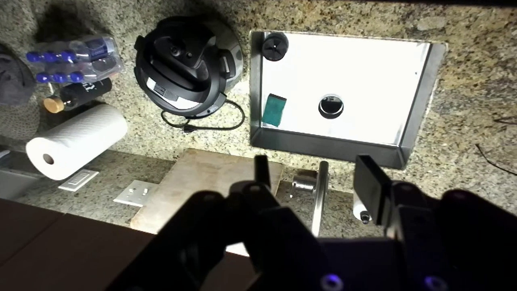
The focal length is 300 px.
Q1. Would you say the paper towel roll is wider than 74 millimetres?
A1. Yep

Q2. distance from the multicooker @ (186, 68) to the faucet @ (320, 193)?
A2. 437 millimetres

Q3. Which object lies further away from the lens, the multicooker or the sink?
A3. The sink

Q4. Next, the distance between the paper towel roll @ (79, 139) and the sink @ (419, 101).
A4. 1090 millimetres

